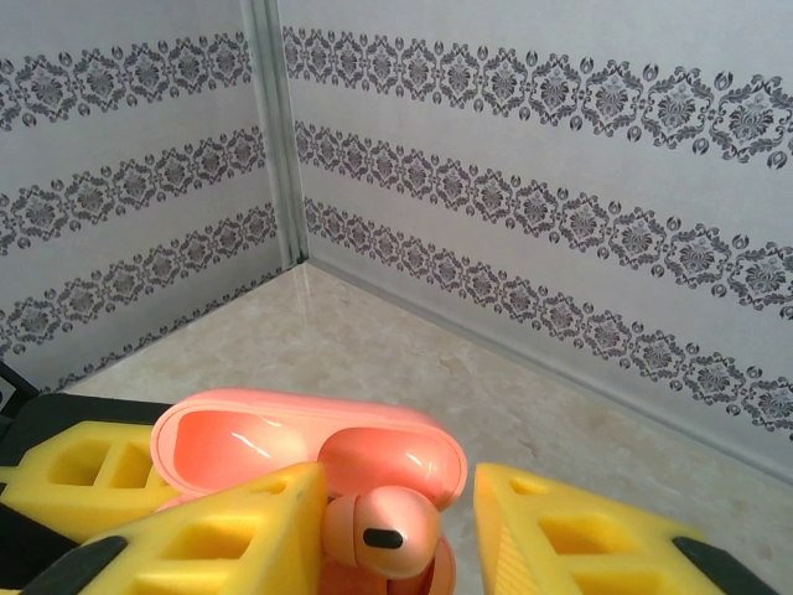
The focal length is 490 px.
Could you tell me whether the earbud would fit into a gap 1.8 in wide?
Yes
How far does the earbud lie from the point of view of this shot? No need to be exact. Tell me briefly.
The camera sees the earbud at a depth of 3 in.
